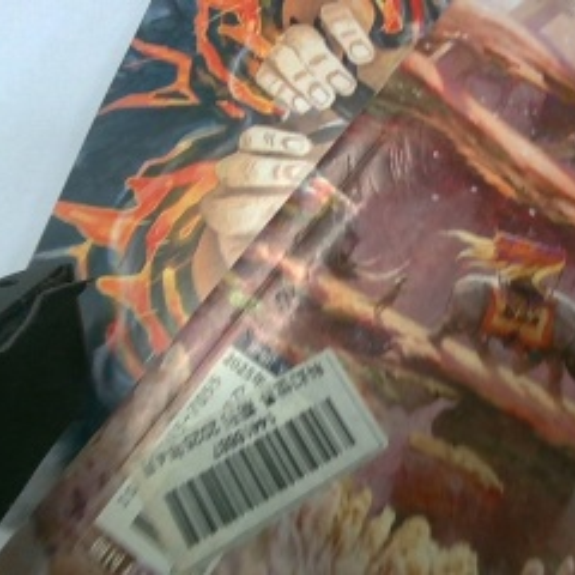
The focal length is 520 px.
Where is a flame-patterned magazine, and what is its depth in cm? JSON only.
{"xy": [362, 427], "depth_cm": 9.3}
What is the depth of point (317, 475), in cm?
9.1
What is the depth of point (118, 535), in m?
0.078
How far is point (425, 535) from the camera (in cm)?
8.8
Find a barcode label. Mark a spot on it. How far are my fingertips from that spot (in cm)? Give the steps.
Where the fingertips would meet: at (354, 296), depth ≈ 11.2 cm
Barcode label: at (262, 470), depth ≈ 9.1 cm
Ahead = object depth − fingertip depth = 9.1 − 11.2 = -2.1 cm
Right of the fingertips ≈ -1.8 cm
Down from the fingertips ≈ 3.0 cm
Distance = √(ahead² + right² + down²) = √((-2.1)² + (-1.8)² + 3.0²) = 4.1 cm
